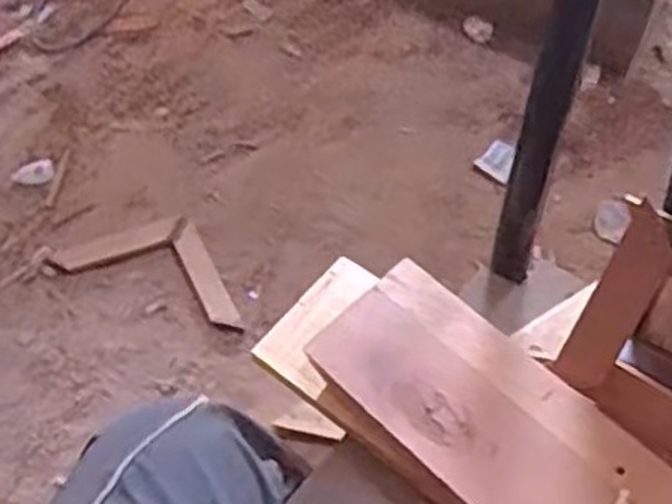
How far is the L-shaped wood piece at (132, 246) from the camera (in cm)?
126.9
